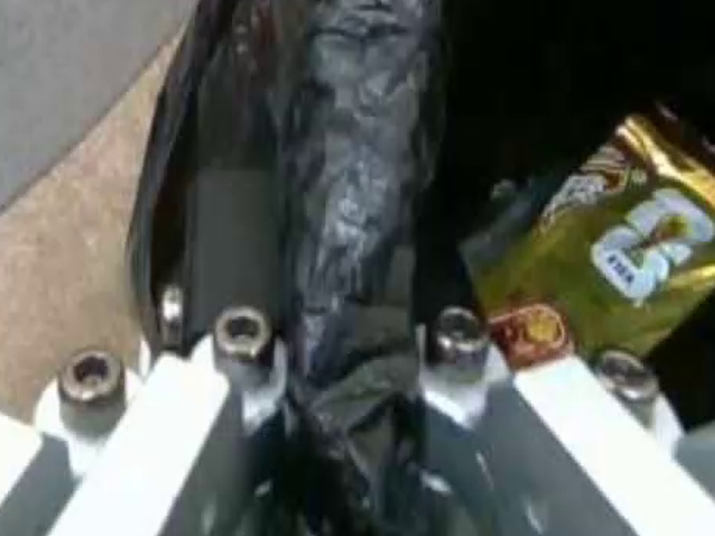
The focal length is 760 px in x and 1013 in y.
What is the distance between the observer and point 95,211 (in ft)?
1.663

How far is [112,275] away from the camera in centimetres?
49.2

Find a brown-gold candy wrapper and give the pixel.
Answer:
[631,240]

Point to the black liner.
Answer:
(357, 63)

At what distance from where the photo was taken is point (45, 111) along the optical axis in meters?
0.471

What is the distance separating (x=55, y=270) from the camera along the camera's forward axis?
48.1 centimetres

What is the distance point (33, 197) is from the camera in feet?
1.633

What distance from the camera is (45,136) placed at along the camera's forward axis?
1.588 feet

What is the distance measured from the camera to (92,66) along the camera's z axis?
493mm
